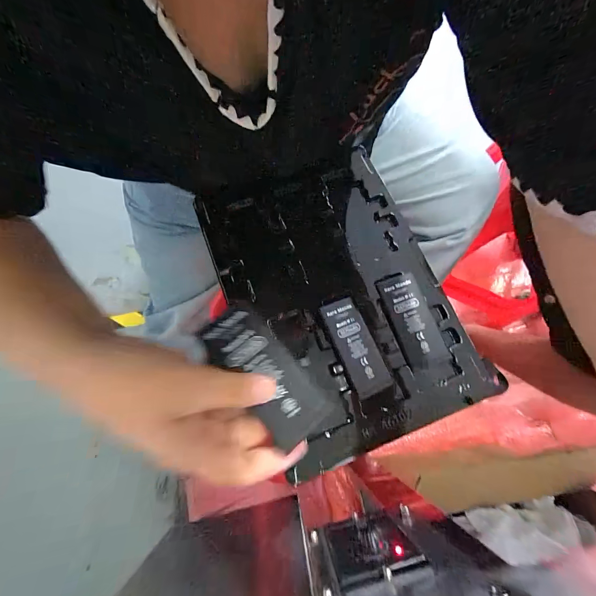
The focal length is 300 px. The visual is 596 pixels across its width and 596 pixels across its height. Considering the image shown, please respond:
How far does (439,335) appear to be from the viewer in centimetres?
32.0

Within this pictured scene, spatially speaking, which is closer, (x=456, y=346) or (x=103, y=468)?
(x=456, y=346)

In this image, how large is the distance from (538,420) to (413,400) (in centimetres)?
78.4

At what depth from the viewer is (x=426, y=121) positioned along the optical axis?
17.61 inches

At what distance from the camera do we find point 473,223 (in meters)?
0.481

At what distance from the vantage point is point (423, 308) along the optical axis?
326 mm

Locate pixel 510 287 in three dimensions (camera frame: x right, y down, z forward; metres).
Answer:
(0.709, -0.036, 1.012)

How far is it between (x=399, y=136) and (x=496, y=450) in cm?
79.1

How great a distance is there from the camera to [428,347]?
31.8 cm

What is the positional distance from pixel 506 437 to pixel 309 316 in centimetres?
79.6

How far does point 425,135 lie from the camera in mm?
455

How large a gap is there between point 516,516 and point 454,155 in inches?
24.61

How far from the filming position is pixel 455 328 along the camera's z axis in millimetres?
325

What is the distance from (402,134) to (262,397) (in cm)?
45.1

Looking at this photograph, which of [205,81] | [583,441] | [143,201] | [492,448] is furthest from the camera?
[583,441]

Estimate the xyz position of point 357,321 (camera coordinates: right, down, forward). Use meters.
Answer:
(0.064, 0.026, 0.324)

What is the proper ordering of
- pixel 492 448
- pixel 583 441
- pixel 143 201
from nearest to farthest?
pixel 143 201
pixel 492 448
pixel 583 441

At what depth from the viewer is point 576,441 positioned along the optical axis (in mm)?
921

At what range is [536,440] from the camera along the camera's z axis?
2.590 ft

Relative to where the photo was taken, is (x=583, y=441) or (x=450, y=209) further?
(x=583, y=441)

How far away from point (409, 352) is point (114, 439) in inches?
40.50

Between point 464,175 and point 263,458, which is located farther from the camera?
point 464,175

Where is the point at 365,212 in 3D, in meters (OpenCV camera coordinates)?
(0.083, -0.105, 0.373)
